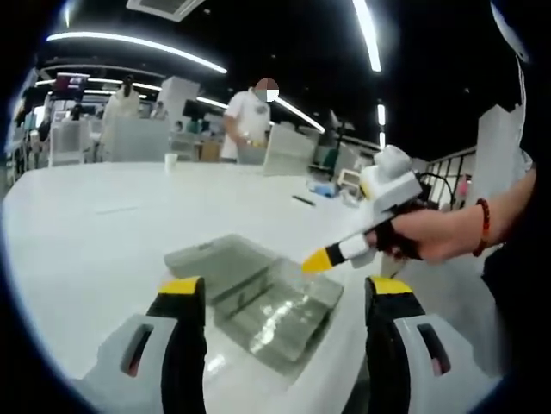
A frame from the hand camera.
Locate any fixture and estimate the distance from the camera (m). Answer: (267, 297), 0.259m
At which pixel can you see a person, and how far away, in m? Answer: (248, 122), 1.566m
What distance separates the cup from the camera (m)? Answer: 0.770m
